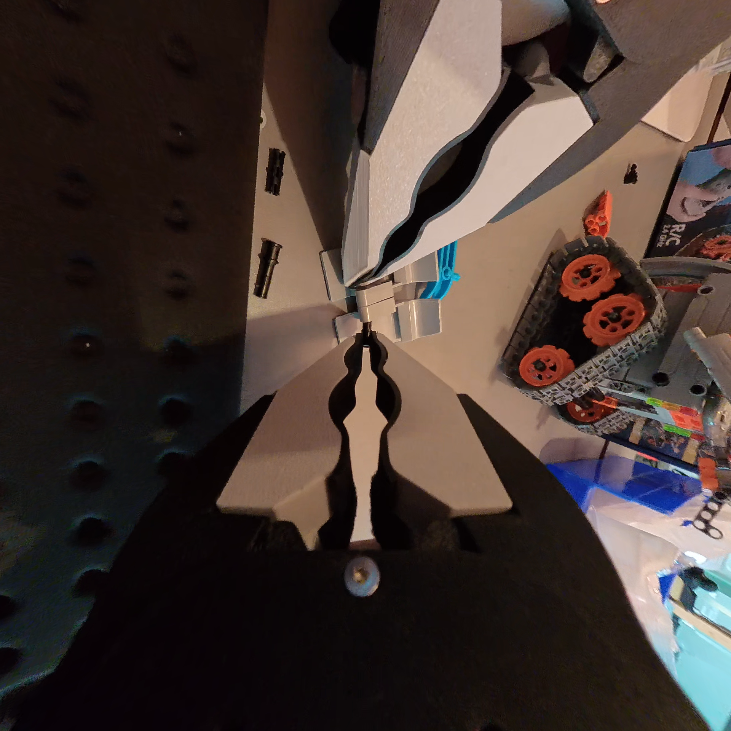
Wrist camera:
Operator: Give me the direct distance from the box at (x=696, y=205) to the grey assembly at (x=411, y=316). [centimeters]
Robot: 37.1 centimeters
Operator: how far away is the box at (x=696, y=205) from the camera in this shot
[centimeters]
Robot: 31.4 centimeters
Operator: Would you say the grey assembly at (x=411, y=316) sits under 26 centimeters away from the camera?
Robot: yes
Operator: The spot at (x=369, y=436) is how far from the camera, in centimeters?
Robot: 19.3 centimeters
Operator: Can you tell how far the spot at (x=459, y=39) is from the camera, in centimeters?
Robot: 7.4 centimeters
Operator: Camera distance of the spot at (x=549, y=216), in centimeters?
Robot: 23.4 centimeters
